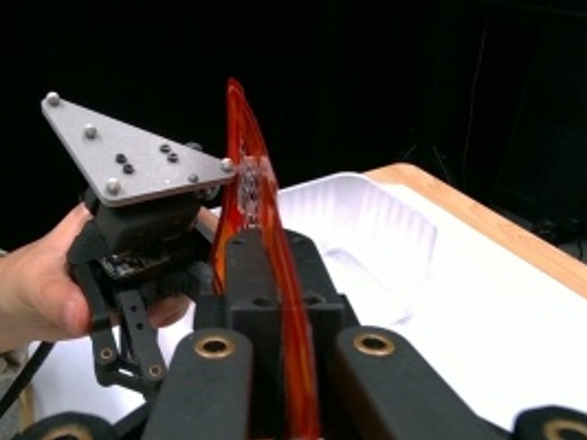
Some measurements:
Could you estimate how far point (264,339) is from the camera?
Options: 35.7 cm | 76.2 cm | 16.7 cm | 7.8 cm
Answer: 7.8 cm
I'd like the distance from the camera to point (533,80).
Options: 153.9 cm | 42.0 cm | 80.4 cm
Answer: 153.9 cm
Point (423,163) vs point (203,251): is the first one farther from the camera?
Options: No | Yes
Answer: Yes
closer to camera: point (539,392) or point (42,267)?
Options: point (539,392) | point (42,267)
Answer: point (42,267)
